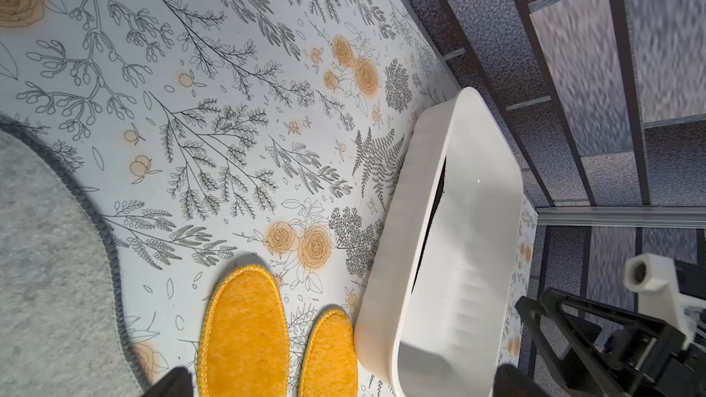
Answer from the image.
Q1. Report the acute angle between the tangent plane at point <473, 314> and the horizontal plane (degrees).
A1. About 77 deg

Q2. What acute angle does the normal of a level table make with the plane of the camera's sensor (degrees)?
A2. About 45 deg

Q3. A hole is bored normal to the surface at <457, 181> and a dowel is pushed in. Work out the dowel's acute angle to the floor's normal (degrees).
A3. About 9 deg

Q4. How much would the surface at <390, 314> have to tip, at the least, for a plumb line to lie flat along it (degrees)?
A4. About 12 deg

